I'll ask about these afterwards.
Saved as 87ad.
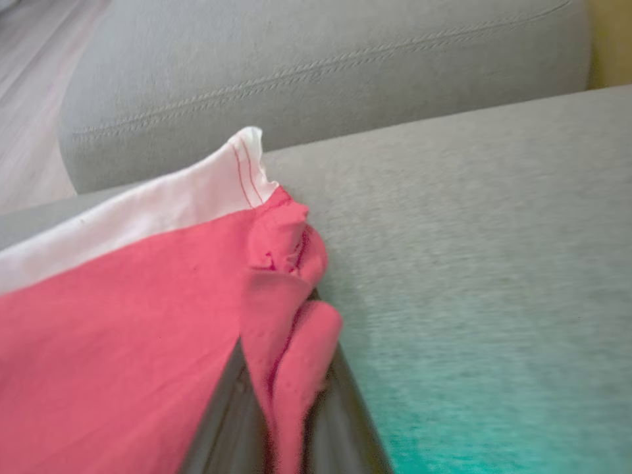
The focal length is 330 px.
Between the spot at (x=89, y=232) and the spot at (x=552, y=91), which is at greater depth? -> spot at (x=552, y=91)
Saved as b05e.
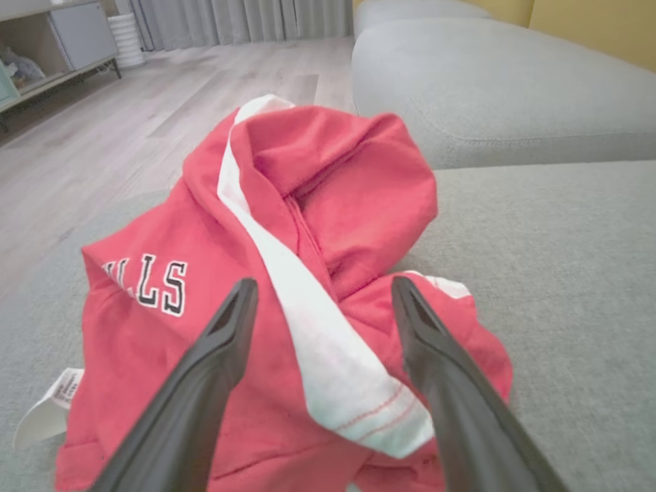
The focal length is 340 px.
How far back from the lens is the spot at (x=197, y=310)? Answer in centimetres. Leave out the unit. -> 12.4
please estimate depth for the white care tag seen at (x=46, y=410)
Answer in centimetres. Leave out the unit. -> 14.8
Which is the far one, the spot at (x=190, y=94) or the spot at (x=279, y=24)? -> spot at (x=279, y=24)
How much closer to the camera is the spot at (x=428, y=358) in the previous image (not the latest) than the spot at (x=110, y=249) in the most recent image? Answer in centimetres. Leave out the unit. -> 5.5
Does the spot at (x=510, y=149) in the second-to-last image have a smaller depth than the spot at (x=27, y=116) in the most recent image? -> Yes
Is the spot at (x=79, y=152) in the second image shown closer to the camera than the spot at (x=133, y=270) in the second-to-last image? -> No
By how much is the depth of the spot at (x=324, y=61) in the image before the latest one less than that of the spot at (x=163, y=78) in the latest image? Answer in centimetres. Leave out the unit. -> 201.3
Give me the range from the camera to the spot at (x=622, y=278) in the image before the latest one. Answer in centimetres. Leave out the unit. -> 10.6
